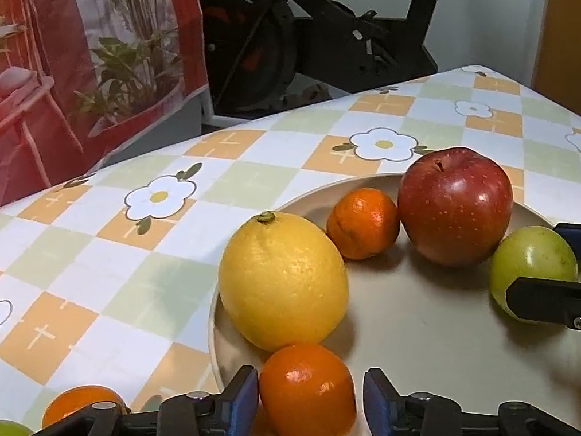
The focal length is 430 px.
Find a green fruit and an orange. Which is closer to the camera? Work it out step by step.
Green fruit: at (535, 252), depth ≈ 18.0 cm
Orange: at (305, 384), depth ≈ 15.1 cm
Depths: 15.1 < 18.0
Answer: orange
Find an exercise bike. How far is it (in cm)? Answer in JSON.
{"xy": [258, 45], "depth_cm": 111.0}
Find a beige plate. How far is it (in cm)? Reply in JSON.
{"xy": [420, 322], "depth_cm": 20.8}
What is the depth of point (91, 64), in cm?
76.9
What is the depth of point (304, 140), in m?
0.345
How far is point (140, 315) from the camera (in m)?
0.227
